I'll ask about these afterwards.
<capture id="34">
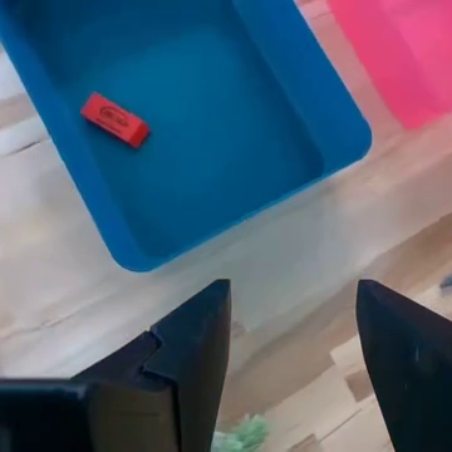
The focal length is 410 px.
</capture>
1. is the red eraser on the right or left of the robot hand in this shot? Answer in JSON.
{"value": "left"}
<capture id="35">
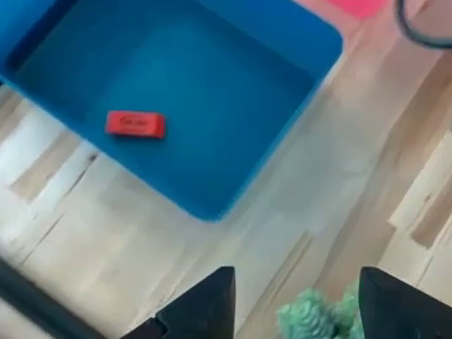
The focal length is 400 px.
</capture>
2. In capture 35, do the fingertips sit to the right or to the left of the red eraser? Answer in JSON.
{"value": "right"}
